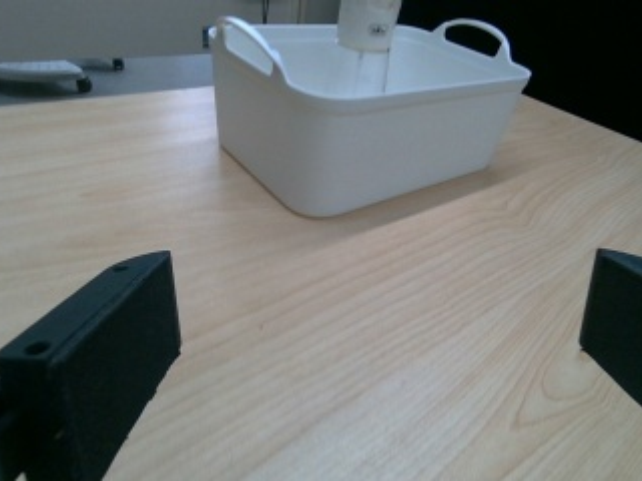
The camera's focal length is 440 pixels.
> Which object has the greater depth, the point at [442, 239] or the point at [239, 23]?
point at [442, 239]
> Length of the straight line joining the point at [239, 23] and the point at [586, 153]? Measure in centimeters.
44
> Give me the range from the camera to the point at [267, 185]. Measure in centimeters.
35
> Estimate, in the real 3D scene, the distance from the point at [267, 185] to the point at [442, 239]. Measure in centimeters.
14
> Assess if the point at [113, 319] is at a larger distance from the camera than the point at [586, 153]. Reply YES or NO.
NO
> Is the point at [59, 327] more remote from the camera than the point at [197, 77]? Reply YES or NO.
NO
